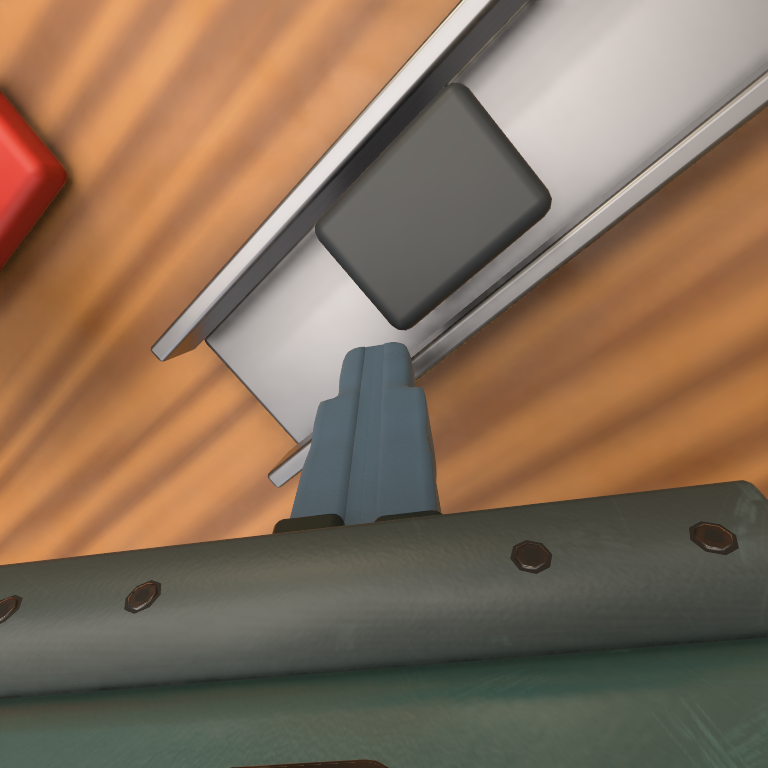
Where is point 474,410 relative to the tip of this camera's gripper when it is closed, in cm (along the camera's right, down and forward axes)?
(4.2, 1.6, 6.2)

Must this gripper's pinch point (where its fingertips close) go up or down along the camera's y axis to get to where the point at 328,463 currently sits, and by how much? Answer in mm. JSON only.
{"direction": "down", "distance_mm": 21}

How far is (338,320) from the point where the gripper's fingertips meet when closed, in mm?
58

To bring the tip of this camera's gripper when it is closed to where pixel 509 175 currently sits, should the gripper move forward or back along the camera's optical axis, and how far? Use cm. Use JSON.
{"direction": "back", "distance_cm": 2.4}

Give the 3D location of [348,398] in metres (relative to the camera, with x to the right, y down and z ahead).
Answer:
(-0.009, 0.004, 0.121)

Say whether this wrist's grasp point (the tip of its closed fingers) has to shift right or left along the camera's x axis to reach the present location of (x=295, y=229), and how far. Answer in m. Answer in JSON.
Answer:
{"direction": "left", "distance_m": 0.031}

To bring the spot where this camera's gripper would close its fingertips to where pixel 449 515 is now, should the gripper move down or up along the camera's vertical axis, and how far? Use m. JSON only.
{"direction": "down", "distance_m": 0.022}

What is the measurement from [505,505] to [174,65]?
0.791 ft

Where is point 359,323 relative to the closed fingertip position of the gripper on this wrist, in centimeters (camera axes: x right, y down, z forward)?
(-0.9, -2.2, 4.8)

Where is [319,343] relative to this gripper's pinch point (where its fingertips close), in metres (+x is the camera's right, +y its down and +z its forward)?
(-0.027, -0.014, 0.055)

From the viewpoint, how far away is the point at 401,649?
0.165ft

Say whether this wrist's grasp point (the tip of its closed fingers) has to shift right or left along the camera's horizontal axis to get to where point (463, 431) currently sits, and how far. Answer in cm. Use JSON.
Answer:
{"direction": "right", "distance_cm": 3.8}

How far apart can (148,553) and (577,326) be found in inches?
6.91

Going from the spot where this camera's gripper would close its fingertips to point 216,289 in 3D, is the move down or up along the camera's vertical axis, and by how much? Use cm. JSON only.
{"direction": "up", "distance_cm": 3.1}

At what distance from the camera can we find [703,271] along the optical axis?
0.178 m

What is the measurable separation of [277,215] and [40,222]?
0.501ft

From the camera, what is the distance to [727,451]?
0.643ft

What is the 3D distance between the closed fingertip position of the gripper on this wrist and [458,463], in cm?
9.0

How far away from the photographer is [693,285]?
0.180 m

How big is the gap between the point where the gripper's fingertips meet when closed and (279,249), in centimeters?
6.5
